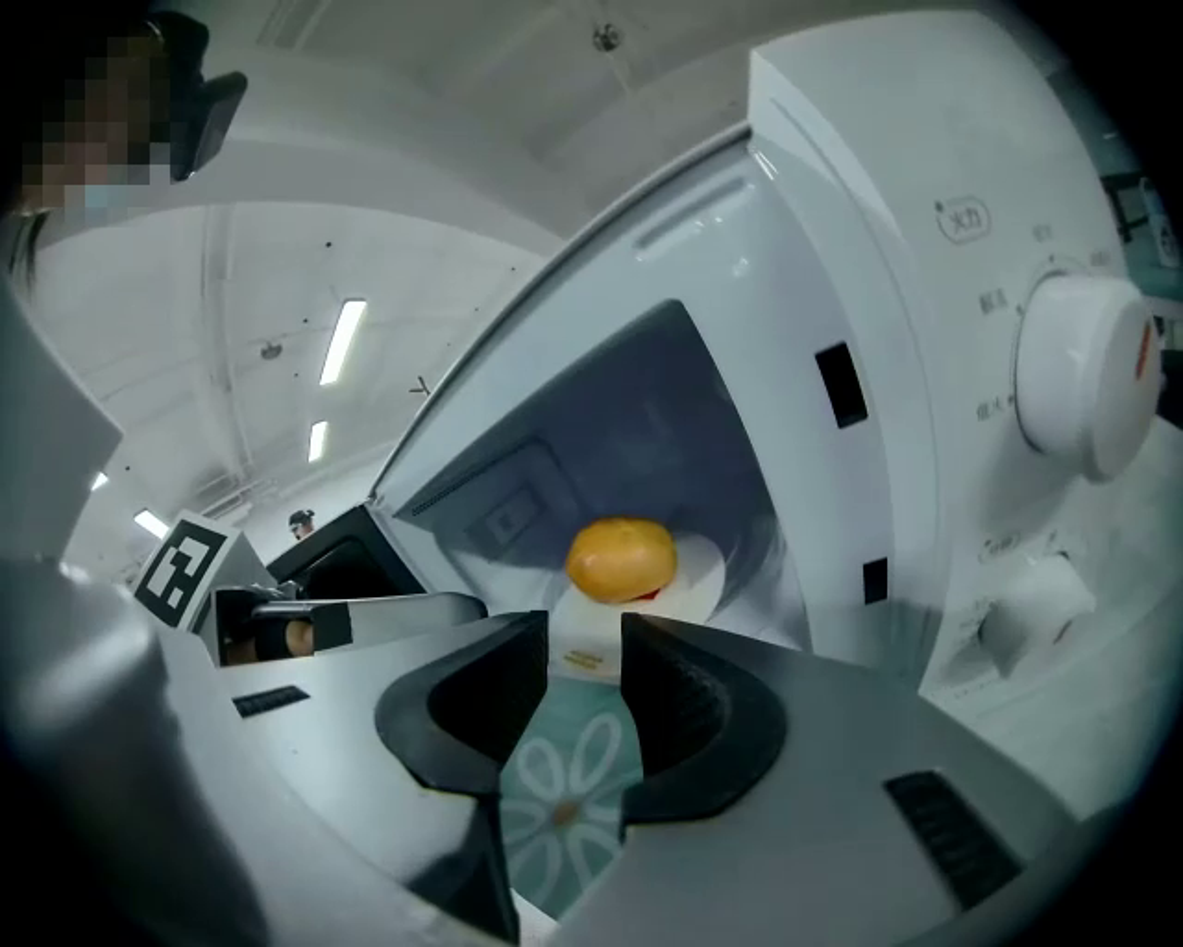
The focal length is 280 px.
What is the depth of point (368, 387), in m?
3.429
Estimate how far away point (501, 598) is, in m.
0.300
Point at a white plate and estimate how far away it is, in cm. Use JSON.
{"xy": [684, 600], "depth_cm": 18.1}
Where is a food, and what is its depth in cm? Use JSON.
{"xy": [618, 561], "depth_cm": 18.1}
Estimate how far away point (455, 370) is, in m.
0.113
